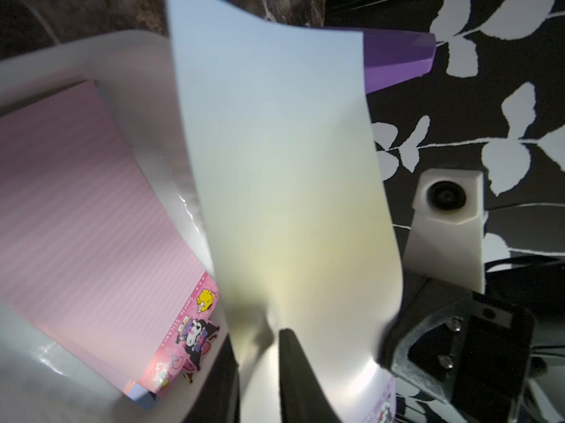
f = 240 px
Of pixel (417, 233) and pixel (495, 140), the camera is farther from pixel (495, 140).
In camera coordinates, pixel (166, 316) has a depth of 186 millimetres.
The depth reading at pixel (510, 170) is 528 millimetres.
